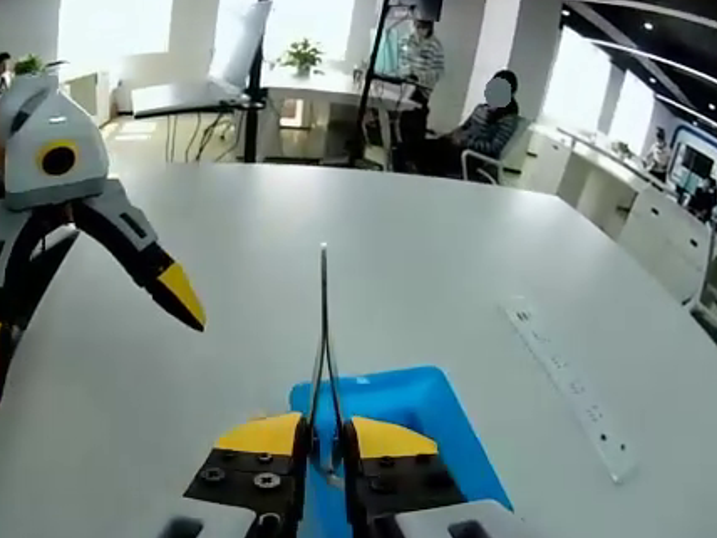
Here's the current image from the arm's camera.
Question: Between point (587, 460) and point (361, 7), what's the distance (inches)? Number only.
Answer: 175.2

Question: Is point (280, 76) located more distant from the camera compared to point (361, 7)?
Answer: No.

Question: Could you figure out which of point (34, 331) and point (215, 175) is farther away?
Answer: point (215, 175)

Question: Say the depth of point (587, 460). Report lengths in inches. Number only.
Answer: 10.4

Question: depth check: point (257, 413) vs point (345, 366), which is farther
Answer: point (345, 366)

Question: Distance between point (34, 331) and point (345, 366) please
Report lengths in inches. Number only.
Answer: 12.9

